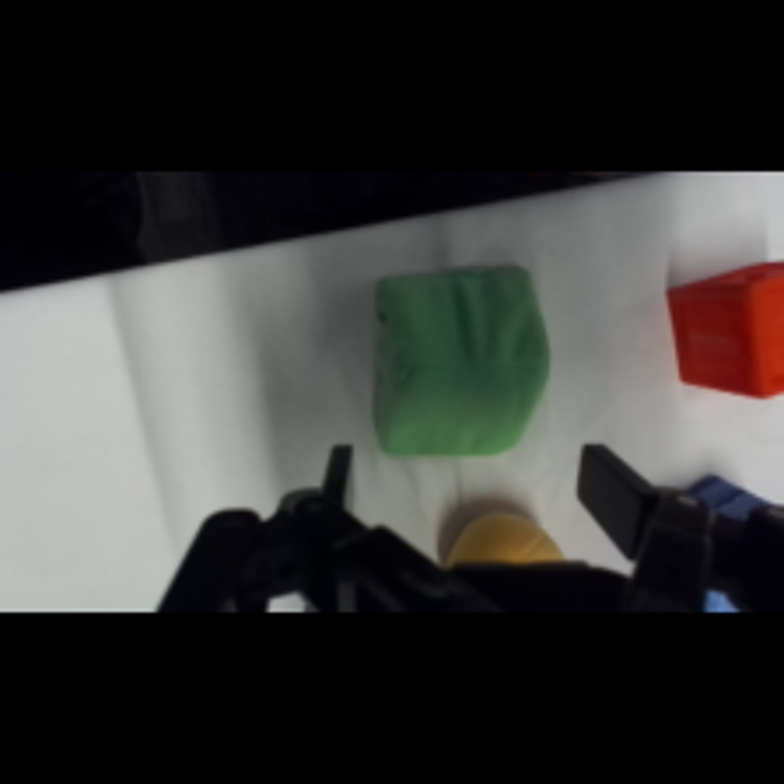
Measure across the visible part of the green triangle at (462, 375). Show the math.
Real span ≈ 9.1 cm
Opposite edges: (462, 271), (462, 453)
Span in pixels = 453 - 271 = 182 px
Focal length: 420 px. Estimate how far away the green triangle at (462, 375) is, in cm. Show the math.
Distance from the camera = focal length * real span / span in pixels = 420 * 9.1 / 182 = 21.0 cm
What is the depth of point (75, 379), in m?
0.22
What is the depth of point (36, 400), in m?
0.22
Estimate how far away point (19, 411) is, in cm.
22.3
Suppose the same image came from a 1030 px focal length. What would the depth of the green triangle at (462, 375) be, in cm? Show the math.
Distance from the camera = focal length * real span / span in pixels = 1030 * 9.1 / 182 = 51.5 cm
